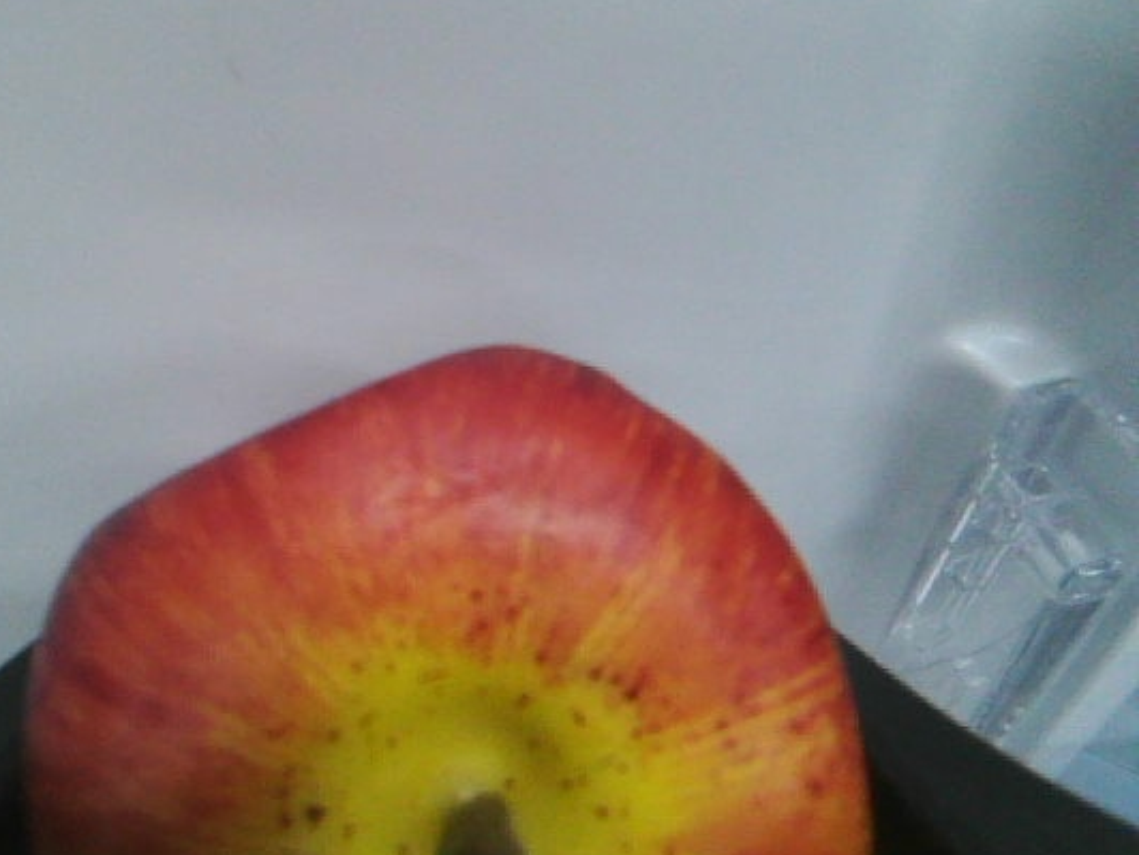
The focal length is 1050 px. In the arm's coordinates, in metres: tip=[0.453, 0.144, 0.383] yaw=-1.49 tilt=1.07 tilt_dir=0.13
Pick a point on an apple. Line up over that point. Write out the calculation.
Apple: pixel (454, 658)
Going straight down, the gripper lands at: (458, 655)
Gap right in the image ≈ 0.002 m
Gap up in the image ≈ -0.019 m
Image right, in the arm's axes = (cos(yaw), sin(yaw)) = (cos(-1.49), sin(-1.49)) = (0.081, -0.997)
Image up, in the arm's axes = (-sin(yaw), cos(yaw)) = (0.997, 0.081)
Move = gap right × image right + gap up × image up = 0.002 × (0.081, -0.997) + (-0.019) × (0.997, 0.081) = (-0.019, -0.004) m
New position = tip + move = (0.453, 0.144) + (-0.019, -0.004) = (0.434, 0.140) m
Length of the move = √((-0.019)² + (-0.004)²) = 0.019 m
Lined up before moving (within 0.02 m)? 0.019 < 0.02, so yes
